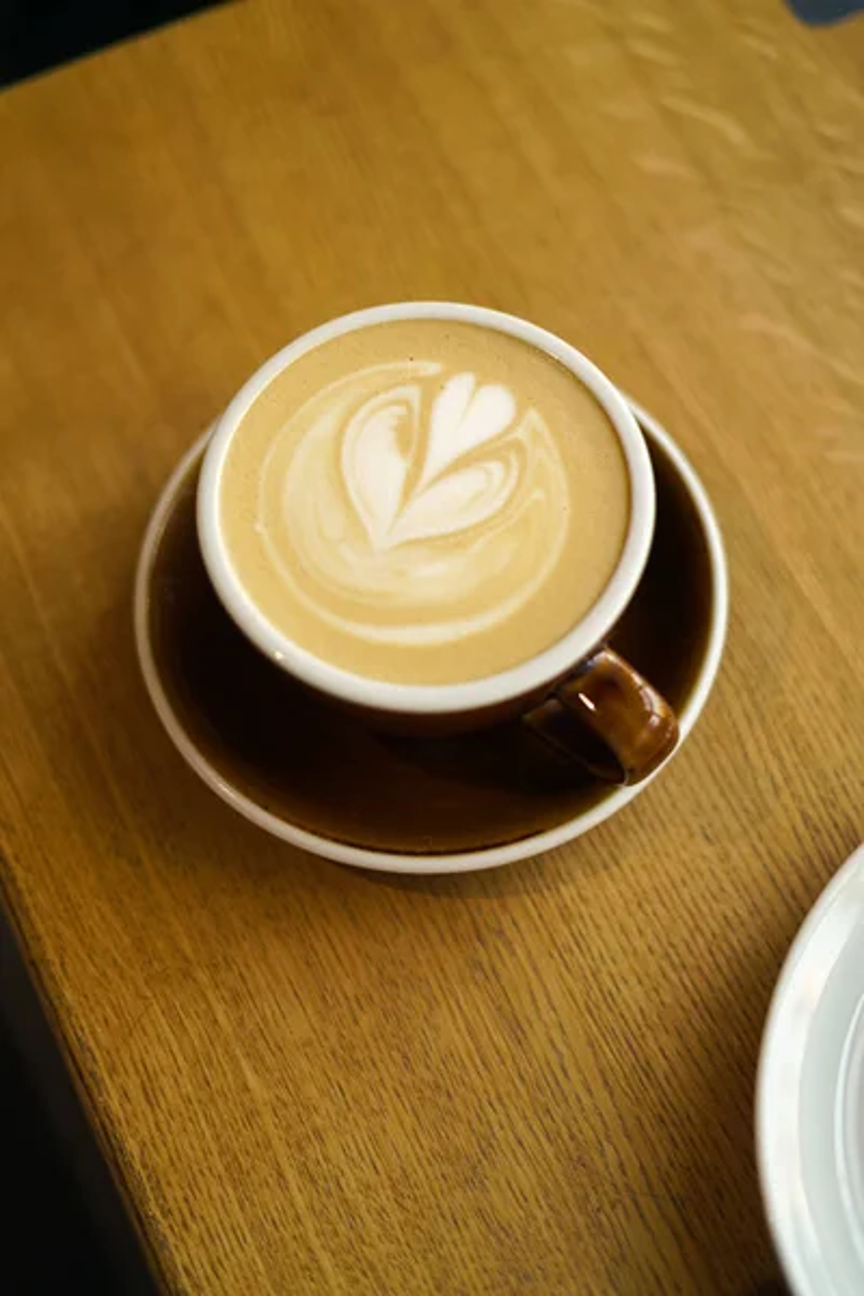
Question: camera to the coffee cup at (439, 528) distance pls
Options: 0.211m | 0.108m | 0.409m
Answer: 0.409m

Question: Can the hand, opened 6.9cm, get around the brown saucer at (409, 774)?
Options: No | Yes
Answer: No

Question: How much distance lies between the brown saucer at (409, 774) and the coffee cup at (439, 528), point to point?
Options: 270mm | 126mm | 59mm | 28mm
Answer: 59mm

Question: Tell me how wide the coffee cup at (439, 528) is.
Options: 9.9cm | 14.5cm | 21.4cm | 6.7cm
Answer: 9.9cm

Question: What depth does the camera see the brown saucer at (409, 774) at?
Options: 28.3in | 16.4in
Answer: 16.4in

